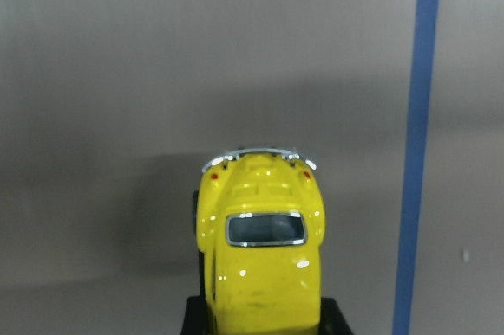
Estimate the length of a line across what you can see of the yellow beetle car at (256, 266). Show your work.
True size ≈ 3.8 cm
Edges: (203, 266), (319, 266)
Apparent size = 319 − 203 = 116 px
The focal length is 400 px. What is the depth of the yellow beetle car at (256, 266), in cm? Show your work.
Depth = focal length × true size / apparent size = 400 × 3.8 / 116 = 13.1 cm
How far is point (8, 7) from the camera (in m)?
0.153
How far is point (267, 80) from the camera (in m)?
0.173
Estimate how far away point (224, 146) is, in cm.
18.0
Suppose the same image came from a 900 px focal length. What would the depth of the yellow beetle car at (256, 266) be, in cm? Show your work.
Depth = focal length × true size / apparent size = 900 × 3.8 / 116 = 29.5 cm
